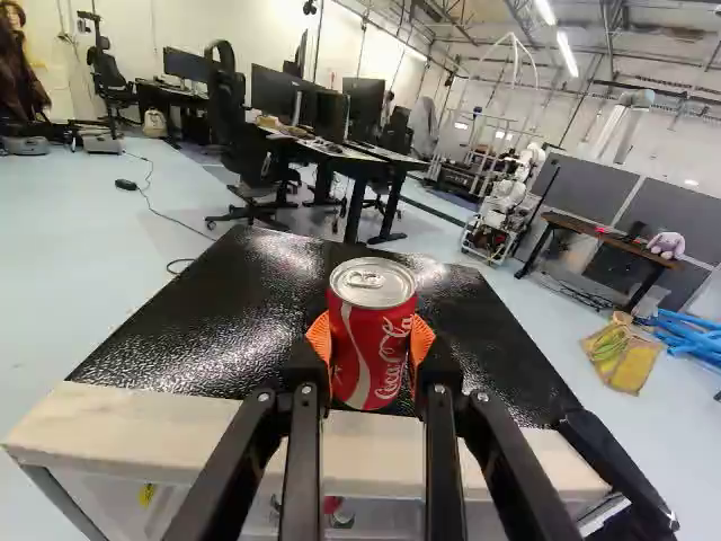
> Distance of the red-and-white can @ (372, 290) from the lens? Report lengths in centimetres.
17.3 cm, roughly.
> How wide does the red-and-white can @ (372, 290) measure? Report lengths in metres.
It's about 0.051 m across.
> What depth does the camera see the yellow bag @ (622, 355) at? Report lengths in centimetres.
Depth: 156.9 cm.
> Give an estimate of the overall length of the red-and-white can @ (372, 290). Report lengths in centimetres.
I'd put the red-and-white can @ (372, 290) at 11.8 cm.
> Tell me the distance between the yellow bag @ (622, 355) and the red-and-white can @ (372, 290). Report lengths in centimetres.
Straight line: 208.6 cm.
